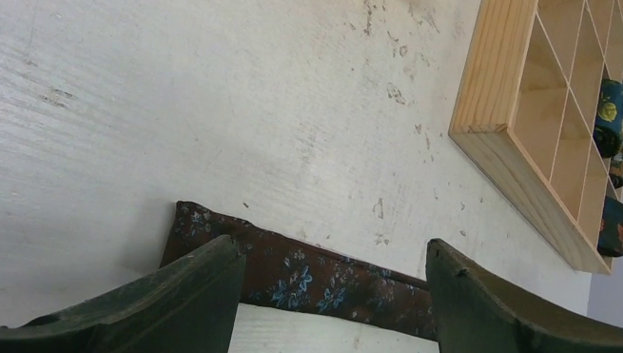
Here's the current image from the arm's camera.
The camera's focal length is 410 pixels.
What distance is the point at (x=1, y=213) from the camera at in inches? Roughly is fine. -> Around 6 in
Along the viewing direction, how far away is the point at (x=430, y=335) in inches? Roughly is fine. -> Around 12 in
Can you tell how far the point at (x=219, y=211) is from the camera in inches? Roughly is fine. -> Around 8 in
Estimate the distance that separates the point at (x=219, y=211) and the point at (x=226, y=97). I need it in inches. Roughly is fine. -> Around 2 in
